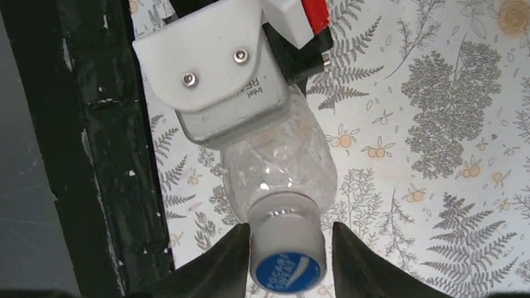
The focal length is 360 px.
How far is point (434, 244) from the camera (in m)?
0.384
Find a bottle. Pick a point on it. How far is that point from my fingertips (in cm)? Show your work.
Where the fingertips would meet: pixel (290, 230), depth ≈ 14.9 cm
Bottle: pixel (280, 171), depth ≈ 15.2 cm
Forward = object depth − fingertip depth = 15.2 − 14.9 = 0.3 cm
Right of the fingertips ≈ -0.4 cm
Down from the fingertips ≈ -2.4 cm
Distance = √(forward² + right² + down²) = √(0.3² + (-0.4)² + (-2.4)²) = 2.5 cm
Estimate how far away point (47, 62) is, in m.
0.354
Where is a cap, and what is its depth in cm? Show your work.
Location: (288, 253)
Edges: (287, 192), (288, 292)
Span in pixels = √((288 − 287)² + (292 − 192)²) = 100 px
Physical span ≈ 3.9 cm
Distance = focal length × physical span ÷ span in pixels = 360 × 3.9 ÷ 100 = 14.0 cm
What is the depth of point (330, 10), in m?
0.323
